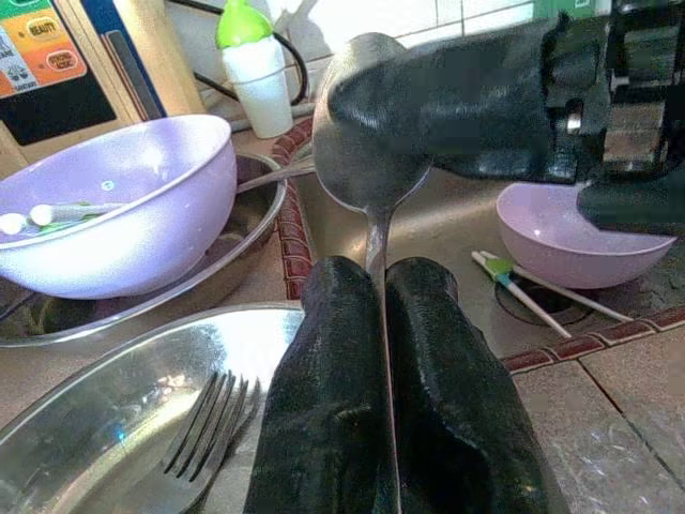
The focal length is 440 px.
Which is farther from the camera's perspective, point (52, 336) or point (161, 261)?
point (161, 261)

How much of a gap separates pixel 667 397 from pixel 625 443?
0.076ft

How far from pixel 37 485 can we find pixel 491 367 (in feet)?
0.515

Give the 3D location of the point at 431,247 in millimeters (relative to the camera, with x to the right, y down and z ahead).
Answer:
(86, -13, 434)

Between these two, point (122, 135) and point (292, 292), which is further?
point (122, 135)

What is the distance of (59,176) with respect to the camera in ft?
0.831

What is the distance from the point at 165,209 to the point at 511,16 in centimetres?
45.7

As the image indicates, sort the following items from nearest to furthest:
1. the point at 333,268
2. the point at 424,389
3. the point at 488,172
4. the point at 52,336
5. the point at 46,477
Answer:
the point at 424,389, the point at 333,268, the point at 488,172, the point at 46,477, the point at 52,336

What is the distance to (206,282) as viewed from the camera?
0.191 meters

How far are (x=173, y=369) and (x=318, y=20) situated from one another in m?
0.386

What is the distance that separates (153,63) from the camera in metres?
0.285

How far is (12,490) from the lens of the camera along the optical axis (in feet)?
0.447

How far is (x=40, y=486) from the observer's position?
0.465 feet

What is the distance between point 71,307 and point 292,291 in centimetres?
11.8

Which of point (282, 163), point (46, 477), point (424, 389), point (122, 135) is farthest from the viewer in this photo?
point (282, 163)

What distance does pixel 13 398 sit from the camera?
0.193 m

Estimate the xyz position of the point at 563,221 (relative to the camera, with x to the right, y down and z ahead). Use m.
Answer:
(0.193, -0.035, 0.381)

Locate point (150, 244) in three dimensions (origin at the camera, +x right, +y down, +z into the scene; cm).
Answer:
(-8.7, -0.7, 19.0)

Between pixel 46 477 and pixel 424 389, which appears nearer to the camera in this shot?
pixel 424 389

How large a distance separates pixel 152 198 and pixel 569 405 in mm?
176

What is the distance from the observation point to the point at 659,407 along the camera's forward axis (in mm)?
134

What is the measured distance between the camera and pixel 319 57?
1.450 ft

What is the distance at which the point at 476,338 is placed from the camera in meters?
0.070
